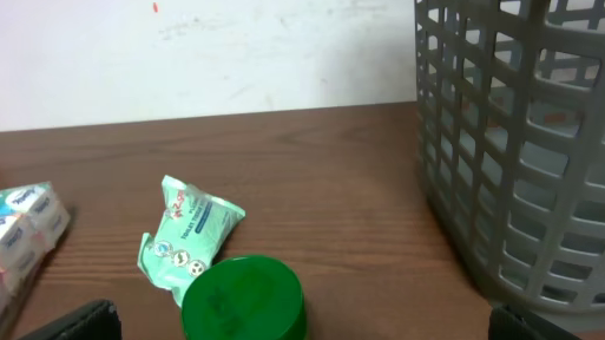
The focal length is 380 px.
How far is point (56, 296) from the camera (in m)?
0.328
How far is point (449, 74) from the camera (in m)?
0.266
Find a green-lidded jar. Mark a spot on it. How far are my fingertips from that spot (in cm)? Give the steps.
Where the fingertips would meet: at (297, 322), depth ≈ 9.5 cm
Green-lidded jar: at (243, 306), depth ≈ 20.3 cm
Forward = object depth − fingertip depth = 20.3 − 9.5 = 10.8 cm
Right of the fingertips ≈ -3.0 cm
Down from the fingertips ≈ 3.0 cm
Distance = √(forward² + right² + down²) = √(10.8² + (-3.0)² + 3.0²) = 11.6 cm
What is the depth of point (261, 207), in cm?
41.2
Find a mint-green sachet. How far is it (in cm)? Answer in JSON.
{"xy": [201, 217], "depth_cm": 33.9}
